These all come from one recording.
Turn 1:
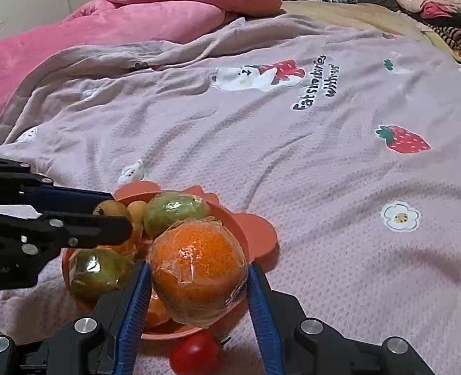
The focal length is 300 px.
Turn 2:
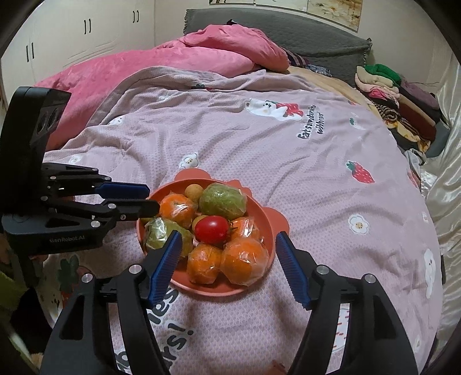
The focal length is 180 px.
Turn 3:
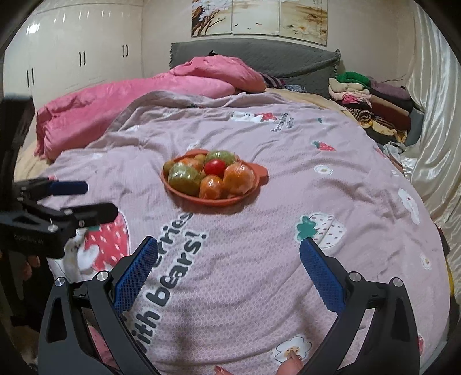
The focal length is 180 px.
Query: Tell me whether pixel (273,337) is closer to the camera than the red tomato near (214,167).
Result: Yes
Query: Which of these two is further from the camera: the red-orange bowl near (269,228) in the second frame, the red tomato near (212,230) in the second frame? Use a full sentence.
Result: When the red-orange bowl near (269,228) in the second frame and the red tomato near (212,230) in the second frame are compared by camera distance, the farther is the red-orange bowl.
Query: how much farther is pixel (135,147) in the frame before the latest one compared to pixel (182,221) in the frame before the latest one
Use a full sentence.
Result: How much farther pixel (135,147) in the frame before the latest one is than pixel (182,221) in the frame before the latest one from the camera: 7.6 centimeters.
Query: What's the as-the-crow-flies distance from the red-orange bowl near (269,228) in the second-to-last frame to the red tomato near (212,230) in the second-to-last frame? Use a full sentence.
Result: The actual distance between the red-orange bowl near (269,228) in the second-to-last frame and the red tomato near (212,230) in the second-to-last frame is close to 6.6 centimeters.
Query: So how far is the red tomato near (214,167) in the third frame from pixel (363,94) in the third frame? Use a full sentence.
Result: Measured point to point, the red tomato near (214,167) in the third frame and pixel (363,94) in the third frame are 170.1 centimeters apart.
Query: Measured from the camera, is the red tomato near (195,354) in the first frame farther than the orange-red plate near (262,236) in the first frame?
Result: No
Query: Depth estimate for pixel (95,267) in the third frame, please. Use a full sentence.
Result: The distance from the camera to pixel (95,267) in the third frame is 15.4 centimeters.
